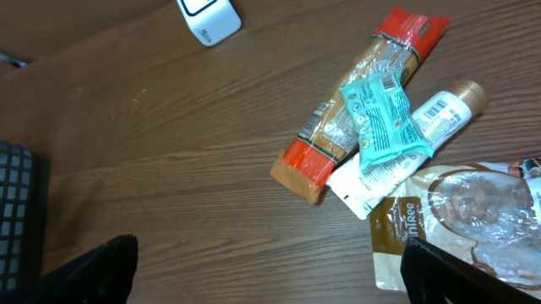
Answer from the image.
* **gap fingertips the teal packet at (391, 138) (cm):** 27.3
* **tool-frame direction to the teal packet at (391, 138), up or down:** down
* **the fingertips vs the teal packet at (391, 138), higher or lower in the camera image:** lower
